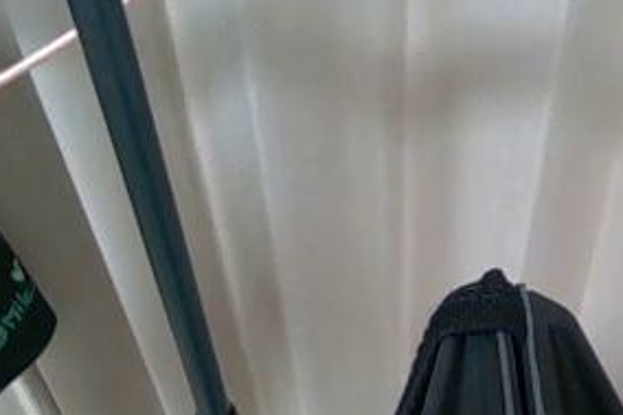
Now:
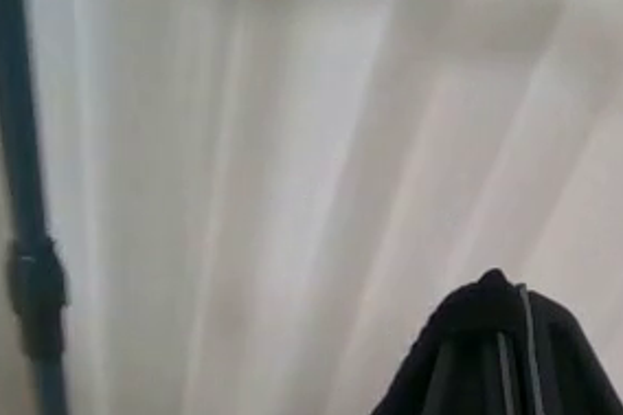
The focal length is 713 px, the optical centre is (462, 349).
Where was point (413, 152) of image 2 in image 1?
[598, 241]
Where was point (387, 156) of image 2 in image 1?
[570, 248]
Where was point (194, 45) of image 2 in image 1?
[367, 171]
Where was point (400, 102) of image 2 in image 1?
[577, 192]
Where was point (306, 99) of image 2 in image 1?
[480, 205]
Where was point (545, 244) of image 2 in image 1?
out of view
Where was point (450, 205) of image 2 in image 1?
out of view
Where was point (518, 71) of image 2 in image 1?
out of view
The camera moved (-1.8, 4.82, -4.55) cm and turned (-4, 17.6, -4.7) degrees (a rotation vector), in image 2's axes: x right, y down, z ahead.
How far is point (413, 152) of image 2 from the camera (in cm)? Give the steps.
Match in image 1: (598, 241)
Lens distortion: small
With the camera's turn undone = (598, 241) rotated by (4, -17.6, 4.7) degrees = (388, 193)
Disparity in y = 193 - 152 = 41 px
Pixels from centre = 193 - 349 = -156 px
Depth = (focal length · move down - pixels from centre · move ahead) / disparity = (713 · 4.82 - (-156) · (-4.55)) / 41 = (3436.66 - 709.8) / 41 = 2726.86 / 41 = 66.5 cm
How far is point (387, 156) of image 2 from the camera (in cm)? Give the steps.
Match in image 1: (570, 248)
Lens distortion: small
With the camera's turn undone = (570, 248) rotated by (4, -17.6, 4.7) degrees = (360, 197)
Disparity in y = 197 - 156 = 41 px
Pixels from centre = 197 - 349 = -152 px
Depth = (focal length · move down - pixels from centre · move ahead) / disparity = (713 · 4.82 - (-152) · (-4.55)) / 41 = (3436.66 - 691.6) / 41 = 2745.06 / 41 = 67.0 cm
